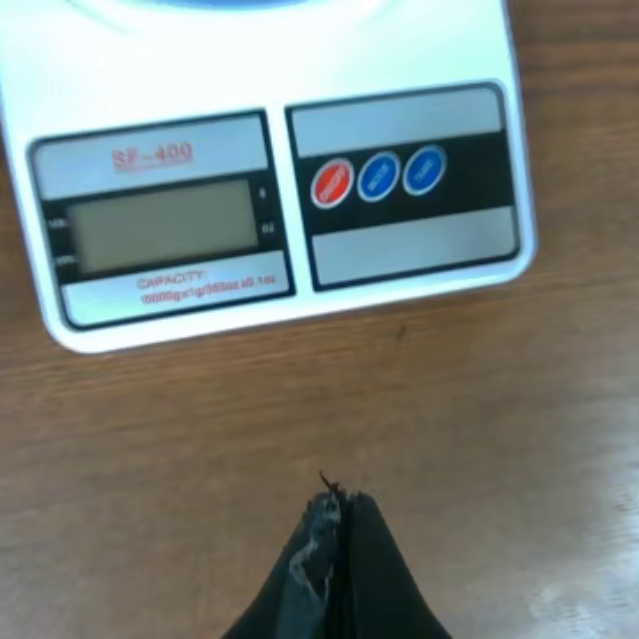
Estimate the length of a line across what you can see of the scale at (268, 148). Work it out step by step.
Real span: about 15.3 cm
Edge pixels: (14, 180), (520, 99)
Span in pixels = sqrt((520 - 14)^2 + (180 - 99)^2) = 512 px
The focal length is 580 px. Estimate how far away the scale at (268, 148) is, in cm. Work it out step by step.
Distance = focal length * real span / span in pixels = 580 * 15.3 / 512 = 17.3 cm
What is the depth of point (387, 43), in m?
0.173
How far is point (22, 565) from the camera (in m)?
0.180
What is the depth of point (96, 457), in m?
0.183
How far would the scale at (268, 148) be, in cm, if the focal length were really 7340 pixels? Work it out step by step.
Distance = focal length * real span / span in pixels = 7340 * 15.3 / 512 = 219.3 cm
